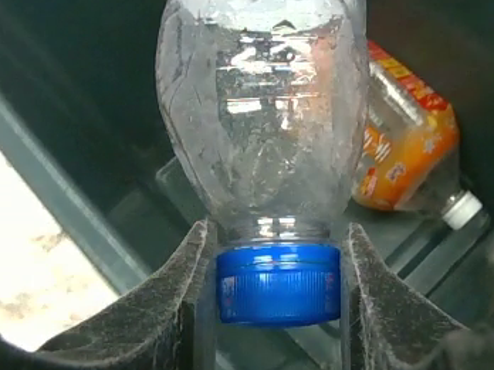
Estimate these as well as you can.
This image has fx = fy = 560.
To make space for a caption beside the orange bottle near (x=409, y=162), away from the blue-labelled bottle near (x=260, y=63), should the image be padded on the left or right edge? right
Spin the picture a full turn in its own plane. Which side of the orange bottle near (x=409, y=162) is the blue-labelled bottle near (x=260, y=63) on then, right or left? left
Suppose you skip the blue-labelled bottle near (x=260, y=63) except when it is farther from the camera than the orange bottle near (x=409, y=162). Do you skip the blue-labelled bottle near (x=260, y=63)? yes
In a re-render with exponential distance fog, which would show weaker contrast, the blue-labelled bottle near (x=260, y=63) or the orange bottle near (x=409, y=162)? the orange bottle
